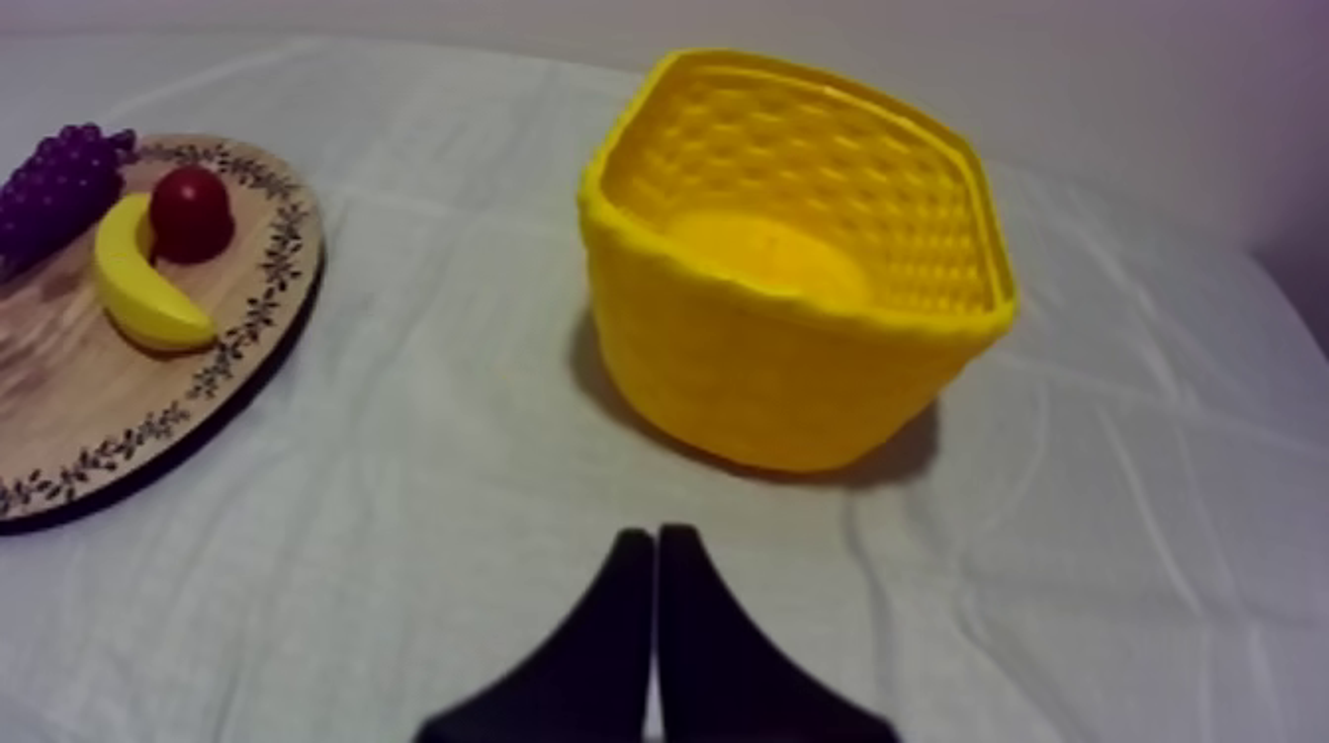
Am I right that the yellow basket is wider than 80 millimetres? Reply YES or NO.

YES

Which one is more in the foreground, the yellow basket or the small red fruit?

the yellow basket

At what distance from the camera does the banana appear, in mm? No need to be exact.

287 millimetres

